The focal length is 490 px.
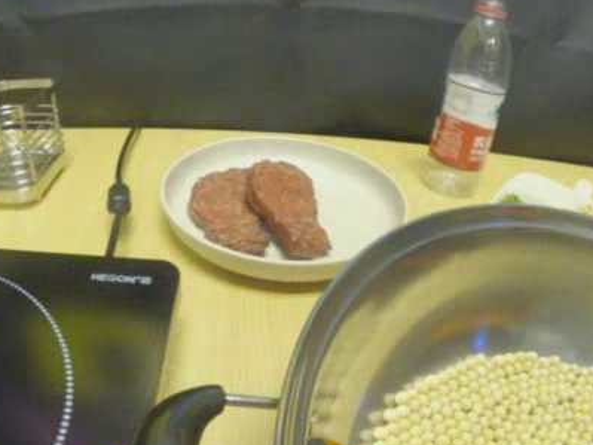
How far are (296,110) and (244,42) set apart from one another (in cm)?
11.9

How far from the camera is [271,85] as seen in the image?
1.859ft

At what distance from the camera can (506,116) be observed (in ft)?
1.990

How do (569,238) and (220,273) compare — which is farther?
(220,273)

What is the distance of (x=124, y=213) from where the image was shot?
368mm

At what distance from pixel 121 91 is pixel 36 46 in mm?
129

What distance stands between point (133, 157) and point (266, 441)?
391mm

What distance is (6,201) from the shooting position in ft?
1.296

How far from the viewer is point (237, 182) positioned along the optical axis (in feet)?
1.442

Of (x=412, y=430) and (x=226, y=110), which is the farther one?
(x=226, y=110)

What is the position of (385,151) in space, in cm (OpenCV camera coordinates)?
(11.4, -10.2, 58.7)

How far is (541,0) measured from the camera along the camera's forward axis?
518mm

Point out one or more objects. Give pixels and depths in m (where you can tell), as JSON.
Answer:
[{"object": "wire basket", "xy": [14, 137]}, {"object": "pot", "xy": [544, 402], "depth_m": 0.218}]

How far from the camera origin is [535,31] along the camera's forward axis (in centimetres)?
54.3

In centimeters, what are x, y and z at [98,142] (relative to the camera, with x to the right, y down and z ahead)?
(-23.6, -11.4, 53.4)

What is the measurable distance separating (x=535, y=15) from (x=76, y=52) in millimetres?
600

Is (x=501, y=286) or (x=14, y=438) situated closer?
(x=14, y=438)

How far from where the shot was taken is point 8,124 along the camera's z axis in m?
0.376
